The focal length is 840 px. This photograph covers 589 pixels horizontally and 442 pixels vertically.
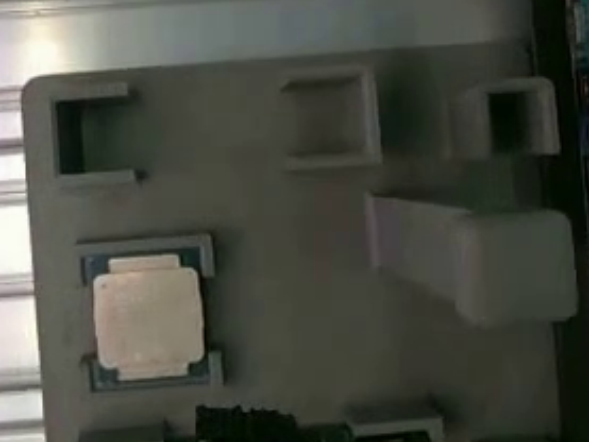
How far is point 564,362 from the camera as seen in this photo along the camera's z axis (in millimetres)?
376

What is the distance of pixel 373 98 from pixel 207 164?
0.250 feet

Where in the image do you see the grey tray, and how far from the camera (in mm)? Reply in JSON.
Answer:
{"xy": [364, 347], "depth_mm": 366}

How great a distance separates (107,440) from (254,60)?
165mm

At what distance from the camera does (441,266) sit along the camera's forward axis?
0.276 meters

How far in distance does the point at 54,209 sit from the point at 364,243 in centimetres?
13.1

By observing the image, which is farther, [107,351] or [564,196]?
[564,196]

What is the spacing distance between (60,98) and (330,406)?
17.0 cm

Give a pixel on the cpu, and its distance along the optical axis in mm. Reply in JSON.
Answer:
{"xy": [147, 315], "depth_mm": 337}

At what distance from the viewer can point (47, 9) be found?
1.123ft

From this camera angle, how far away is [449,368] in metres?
0.372

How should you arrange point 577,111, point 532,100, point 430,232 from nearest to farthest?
point 430,232 → point 532,100 → point 577,111

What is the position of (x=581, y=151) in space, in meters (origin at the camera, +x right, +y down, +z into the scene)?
(0.118, -0.029, 0.361)

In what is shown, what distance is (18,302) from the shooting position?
34.9cm

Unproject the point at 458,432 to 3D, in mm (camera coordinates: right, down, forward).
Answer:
(67, 88, 375)

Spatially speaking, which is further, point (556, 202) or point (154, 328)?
point (556, 202)

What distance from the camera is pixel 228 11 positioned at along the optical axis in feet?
1.154

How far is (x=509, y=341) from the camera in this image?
374 mm

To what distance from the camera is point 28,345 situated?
351 mm
